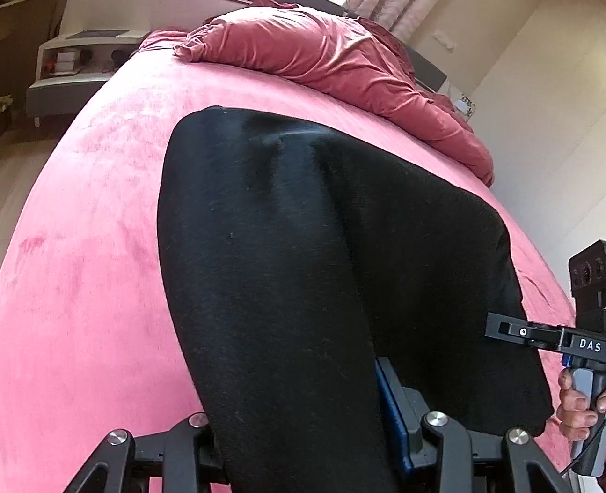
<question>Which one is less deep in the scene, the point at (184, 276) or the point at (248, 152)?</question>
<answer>The point at (184, 276).</answer>
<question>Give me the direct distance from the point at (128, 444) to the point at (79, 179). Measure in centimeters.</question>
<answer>30.8cm.</answer>
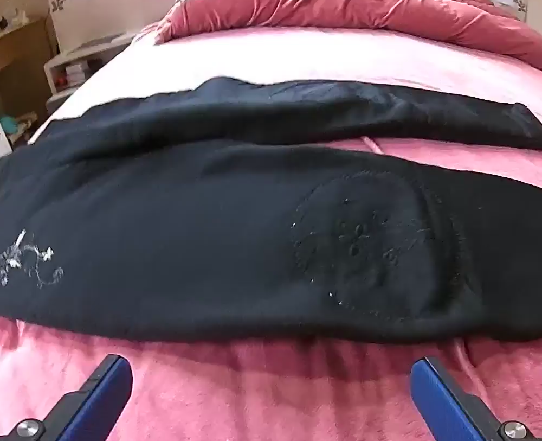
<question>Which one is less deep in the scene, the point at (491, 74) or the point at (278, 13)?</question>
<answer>The point at (491, 74).</answer>
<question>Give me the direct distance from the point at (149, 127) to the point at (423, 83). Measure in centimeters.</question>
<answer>51.6cm.</answer>
